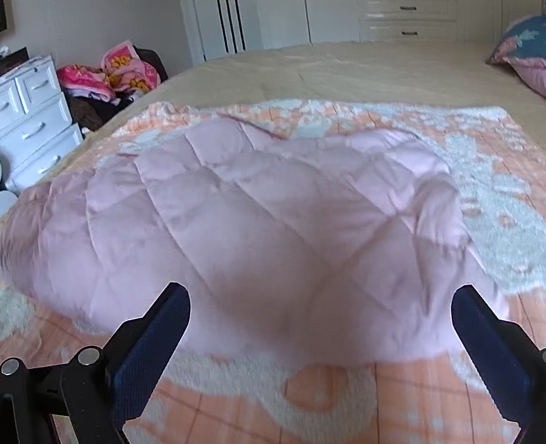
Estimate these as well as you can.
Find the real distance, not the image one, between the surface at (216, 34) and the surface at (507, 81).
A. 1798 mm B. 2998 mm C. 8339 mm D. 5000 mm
B
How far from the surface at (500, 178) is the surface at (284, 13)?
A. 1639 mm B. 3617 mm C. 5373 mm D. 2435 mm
D
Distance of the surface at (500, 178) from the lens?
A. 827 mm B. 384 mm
B
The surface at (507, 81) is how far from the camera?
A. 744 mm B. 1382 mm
A
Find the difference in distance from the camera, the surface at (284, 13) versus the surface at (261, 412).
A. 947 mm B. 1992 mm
B
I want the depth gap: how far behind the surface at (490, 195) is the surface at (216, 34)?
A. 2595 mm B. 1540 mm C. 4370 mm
A
